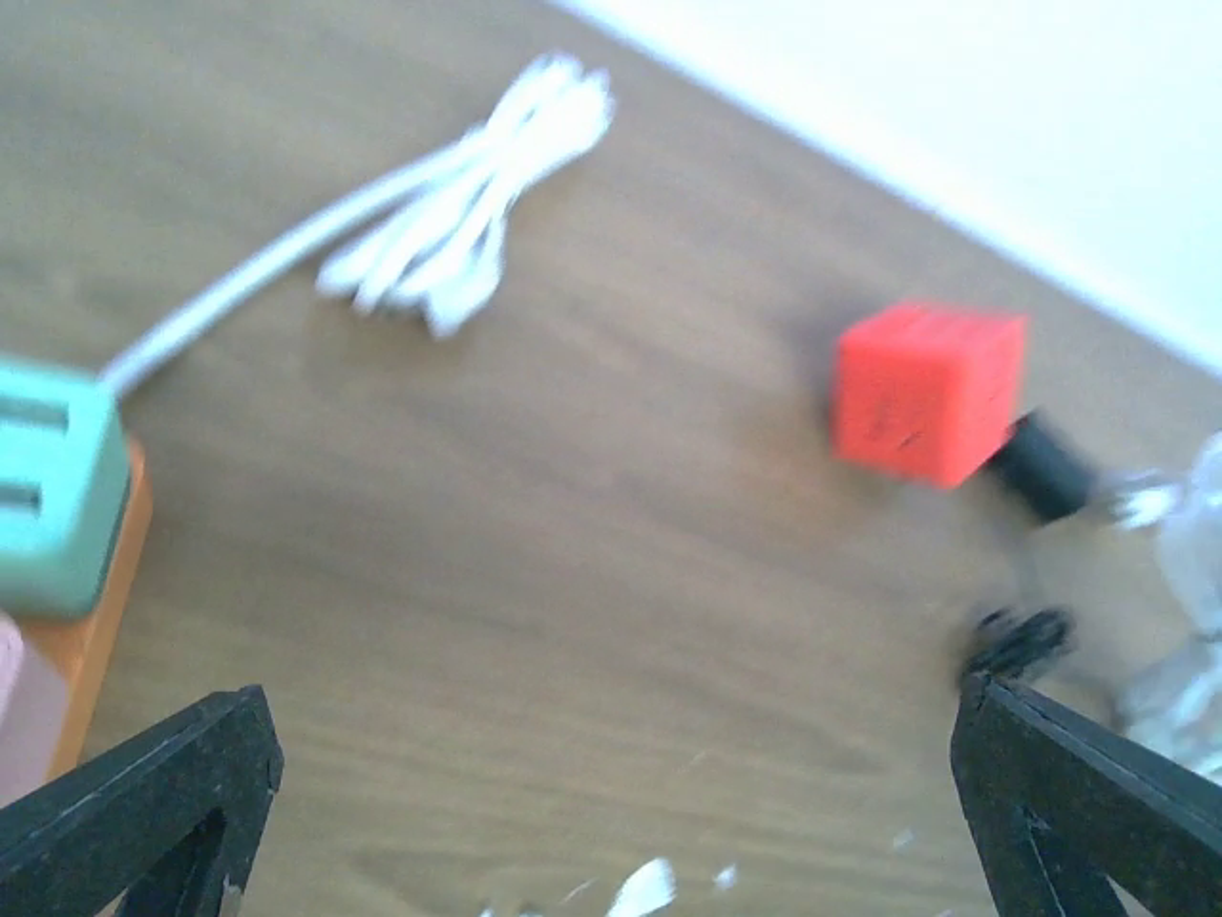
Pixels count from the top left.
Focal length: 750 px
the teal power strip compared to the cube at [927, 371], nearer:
the teal power strip
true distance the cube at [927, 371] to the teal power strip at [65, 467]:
0.284 m
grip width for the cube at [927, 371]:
0.083 m
